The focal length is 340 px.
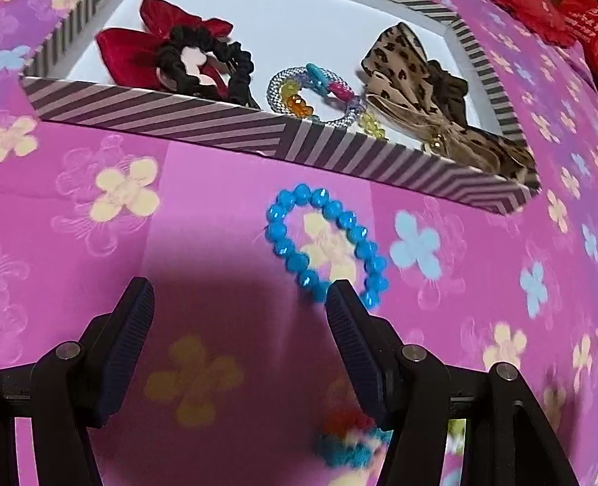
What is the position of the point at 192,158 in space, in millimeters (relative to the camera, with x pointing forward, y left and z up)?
(169, 56, 44)

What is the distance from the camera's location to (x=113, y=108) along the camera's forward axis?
14.3cm

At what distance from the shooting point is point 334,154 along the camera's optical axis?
0.17m

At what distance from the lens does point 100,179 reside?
15.0 cm

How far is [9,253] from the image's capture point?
12.2cm

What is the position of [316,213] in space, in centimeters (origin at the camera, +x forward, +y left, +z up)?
(17.7, -0.9, 1.5)

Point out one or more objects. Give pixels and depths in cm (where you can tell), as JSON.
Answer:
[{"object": "multicoloured bead bracelet", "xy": [315, 92]}, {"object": "striped box", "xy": [188, 120], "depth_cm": 15.2}, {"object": "black scrunchie", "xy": [188, 48], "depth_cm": 16.6}, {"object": "leopard bow", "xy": [409, 76], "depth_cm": 20.2}, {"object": "blue bead bracelet", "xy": [324, 244]}]

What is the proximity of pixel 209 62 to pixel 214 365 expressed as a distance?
0.592ft

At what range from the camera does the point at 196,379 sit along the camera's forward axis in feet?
0.43

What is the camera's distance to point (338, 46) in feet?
0.79

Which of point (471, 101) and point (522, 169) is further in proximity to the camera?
point (471, 101)

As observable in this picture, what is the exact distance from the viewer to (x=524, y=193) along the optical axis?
19.1 centimetres

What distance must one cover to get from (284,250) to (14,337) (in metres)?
0.14

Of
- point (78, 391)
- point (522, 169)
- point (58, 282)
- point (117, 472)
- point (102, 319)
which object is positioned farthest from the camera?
point (522, 169)

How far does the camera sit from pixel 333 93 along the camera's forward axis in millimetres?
199

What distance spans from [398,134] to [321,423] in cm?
18.0

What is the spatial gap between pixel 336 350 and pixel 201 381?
0.203 feet

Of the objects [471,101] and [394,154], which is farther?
[471,101]
